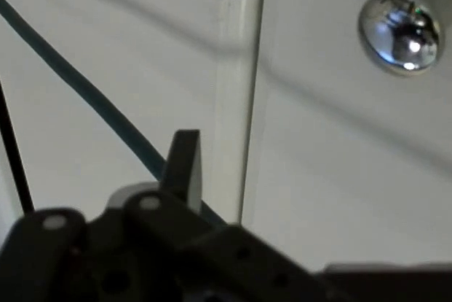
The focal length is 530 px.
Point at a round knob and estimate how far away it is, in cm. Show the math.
Pixel: (397, 23)
Endpoints: (370, 55), (430, 9)
Size in the image = √((430 - 370)² + (55 - 9)²) = 76 px
True size ≈ 2.7 cm
Distance = focal length × true size / size in the image = 530 × 2.7 / 76 = 18.8 cm
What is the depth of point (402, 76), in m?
0.207
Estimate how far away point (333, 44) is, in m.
0.223
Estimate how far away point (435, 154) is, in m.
0.214
